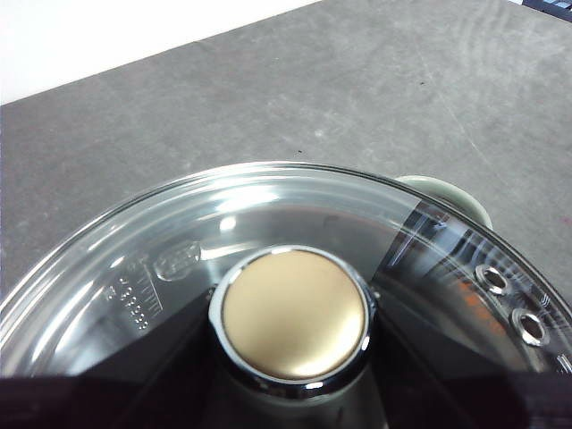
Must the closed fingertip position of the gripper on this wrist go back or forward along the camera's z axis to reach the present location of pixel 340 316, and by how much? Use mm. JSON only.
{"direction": "back", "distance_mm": 31}

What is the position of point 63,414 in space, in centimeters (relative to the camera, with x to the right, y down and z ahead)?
(-3.2, 2.8, 5.7)

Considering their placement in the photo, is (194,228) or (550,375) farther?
(194,228)

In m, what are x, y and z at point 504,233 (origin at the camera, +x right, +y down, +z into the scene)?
(0.197, 0.017, 0.379)

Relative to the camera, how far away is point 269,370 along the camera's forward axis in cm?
9.3

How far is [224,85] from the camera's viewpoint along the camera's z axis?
53.4cm

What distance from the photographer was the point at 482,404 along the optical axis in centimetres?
6.8

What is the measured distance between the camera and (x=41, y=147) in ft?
1.472

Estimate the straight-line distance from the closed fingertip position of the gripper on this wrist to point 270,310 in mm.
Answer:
30

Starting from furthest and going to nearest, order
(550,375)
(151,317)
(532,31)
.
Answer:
1. (532,31)
2. (151,317)
3. (550,375)

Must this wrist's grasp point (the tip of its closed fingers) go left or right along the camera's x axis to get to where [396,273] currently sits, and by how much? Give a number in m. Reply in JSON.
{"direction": "right", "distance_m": 0.047}

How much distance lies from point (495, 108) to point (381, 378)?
49.2cm

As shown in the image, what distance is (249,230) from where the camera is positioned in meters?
0.196

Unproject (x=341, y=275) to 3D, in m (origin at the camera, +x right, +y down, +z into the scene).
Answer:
(0.013, 0.016, 0.110)

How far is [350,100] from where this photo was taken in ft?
1.700

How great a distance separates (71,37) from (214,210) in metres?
0.445

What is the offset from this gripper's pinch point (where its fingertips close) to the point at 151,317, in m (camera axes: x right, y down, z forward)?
(-0.059, 0.016, 0.039)

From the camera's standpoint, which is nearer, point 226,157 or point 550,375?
point 550,375

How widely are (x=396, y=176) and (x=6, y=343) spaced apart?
36.4cm

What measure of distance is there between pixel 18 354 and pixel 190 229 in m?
0.080

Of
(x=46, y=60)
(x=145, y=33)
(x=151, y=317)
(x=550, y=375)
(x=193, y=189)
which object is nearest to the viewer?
(x=550, y=375)

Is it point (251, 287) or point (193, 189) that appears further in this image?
point (193, 189)

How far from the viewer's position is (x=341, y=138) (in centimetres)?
46.6

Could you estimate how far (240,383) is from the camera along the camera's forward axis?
0.096 m

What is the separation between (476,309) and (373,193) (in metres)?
0.069

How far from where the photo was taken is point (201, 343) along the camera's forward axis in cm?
11.1

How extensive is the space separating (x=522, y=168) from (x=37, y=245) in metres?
0.487
